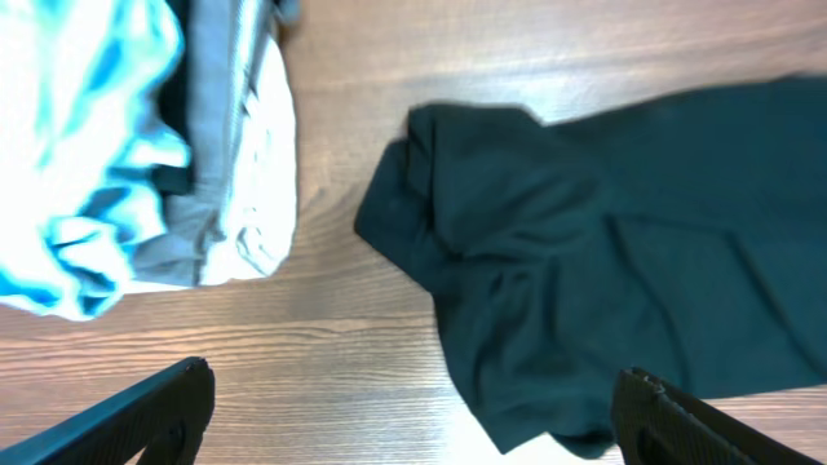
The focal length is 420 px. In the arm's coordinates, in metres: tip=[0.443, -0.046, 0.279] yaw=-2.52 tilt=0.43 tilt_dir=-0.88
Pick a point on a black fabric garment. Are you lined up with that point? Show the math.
Black fabric garment: at (607, 238)
Going straight down, the gripper lands at: (424, 263)
Error right in the picture: about 0.162 m
Error up in the picture: about 0.024 m
Picture right, in the arm's axes = (cos(yaw), sin(yaw)) = (cos(-2.52), sin(-2.52)) = (-0.813, -0.582)
Picture up, in the arm's axes = (-sin(yaw), cos(yaw)) = (0.582, -0.813)
Move = error right * picture right + error up * picture up = 0.162 * (-0.813, -0.582) + 0.024 * (0.582, -0.813) = (-0.118, -0.114) m
Goal = tip + move = (0.443, -0.046) + (-0.118, -0.114) = (0.325, -0.160) m
Length of the move = sqrt((-0.118)^2 + (-0.114)^2) = 0.164 m
Lined up (within 0.02 m)? 0.164 >= 0.02, so no
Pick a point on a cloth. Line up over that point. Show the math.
Cloth: at (91, 51)
Going straight down, the gripper lands at: (424, 263)
Error right in the picture: about -0.174 m
Error up in the picture: about 0.125 m
Picture right, in the arm's axes = (cos(yaw), sin(yaw)) = (cos(-2.52), sin(-2.52)) = (-0.813, -0.582)
Picture up, in the arm's axes = (-sin(yaw), cos(yaw)) = (0.582, -0.813)
Move = error right * picture right + error up * picture up = -0.174 * (-0.813, -0.582) + 0.125 * (0.582, -0.813) = (0.214, 0.000) m
Goal = tip + move = (0.443, -0.046) + (0.214, 0.000) = (0.657, -0.046) m
Length of the move = sqrt(0.214^2 + 0.000^2) = 0.214 m
Lined up already (within 0.02 m)? 0.214 >= 0.02, so no
